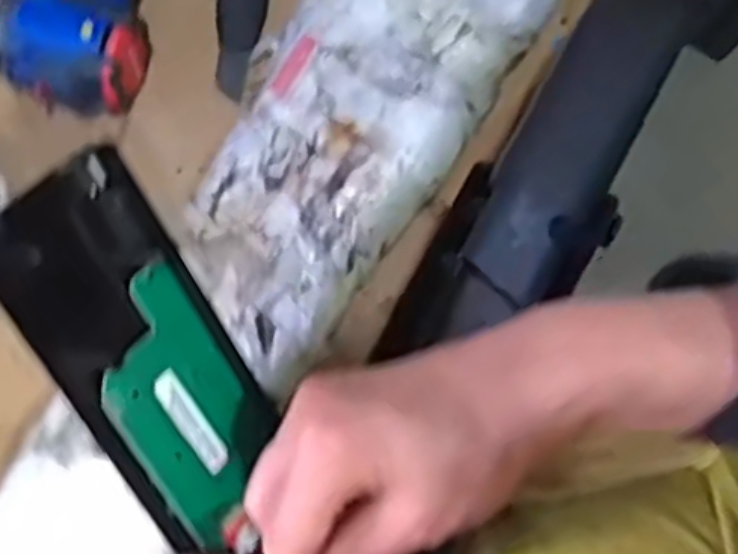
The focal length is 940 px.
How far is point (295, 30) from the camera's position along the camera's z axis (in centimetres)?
53.3

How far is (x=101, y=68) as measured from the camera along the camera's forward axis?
0.49m

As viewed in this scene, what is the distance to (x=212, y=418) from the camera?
1.294ft

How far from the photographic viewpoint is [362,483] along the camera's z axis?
0.32 metres

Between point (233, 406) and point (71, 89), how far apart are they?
21.1 cm

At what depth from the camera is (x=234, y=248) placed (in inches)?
19.59

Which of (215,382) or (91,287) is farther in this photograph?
(215,382)

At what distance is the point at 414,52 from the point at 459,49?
0.97 inches

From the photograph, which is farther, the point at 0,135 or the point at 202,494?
the point at 0,135

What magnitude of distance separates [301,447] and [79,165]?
0.442ft

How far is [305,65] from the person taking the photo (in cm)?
52.9

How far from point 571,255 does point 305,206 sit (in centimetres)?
14.6

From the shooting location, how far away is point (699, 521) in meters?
0.37

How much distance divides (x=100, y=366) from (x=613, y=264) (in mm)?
1791

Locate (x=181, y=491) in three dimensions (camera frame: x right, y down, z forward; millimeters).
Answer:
(-77, 88, 385)

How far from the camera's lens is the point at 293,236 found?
0.50m

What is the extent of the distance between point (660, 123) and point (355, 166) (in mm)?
1541

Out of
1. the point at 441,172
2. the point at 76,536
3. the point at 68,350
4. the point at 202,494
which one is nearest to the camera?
the point at 68,350

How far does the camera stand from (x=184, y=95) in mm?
576

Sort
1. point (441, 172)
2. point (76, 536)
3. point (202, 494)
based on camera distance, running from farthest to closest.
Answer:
1. point (441, 172)
2. point (76, 536)
3. point (202, 494)

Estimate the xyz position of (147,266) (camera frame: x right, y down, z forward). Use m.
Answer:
(-0.089, -0.004, 0.372)

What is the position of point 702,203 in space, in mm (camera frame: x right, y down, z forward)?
(648, -150, 1959)
